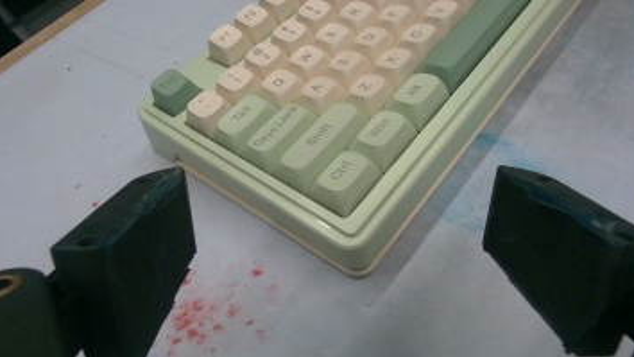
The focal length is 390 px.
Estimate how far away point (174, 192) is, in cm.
9.2
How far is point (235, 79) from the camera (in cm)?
17.6
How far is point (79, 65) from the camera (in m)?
0.305
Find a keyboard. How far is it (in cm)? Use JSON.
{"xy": [326, 112], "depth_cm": 15.6}
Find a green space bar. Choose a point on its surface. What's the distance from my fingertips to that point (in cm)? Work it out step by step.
Where the fingertips would meet: at (338, 198), depth ~ 10.8 cm
Green space bar: at (455, 56), depth ~ 15.8 cm
Ahead = object depth - fingertip depth = 15.8 - 10.8 = 5.0 cm
Right of the fingertips ~ 5.0 cm
Down from the fingertips ~ -6.0 cm
Total distance = sqrt(ahead**2 + right**2 + down**2) = sqrt(5.0**2 + 5.0**2 + (-6.0)**2) = 9.3 cm
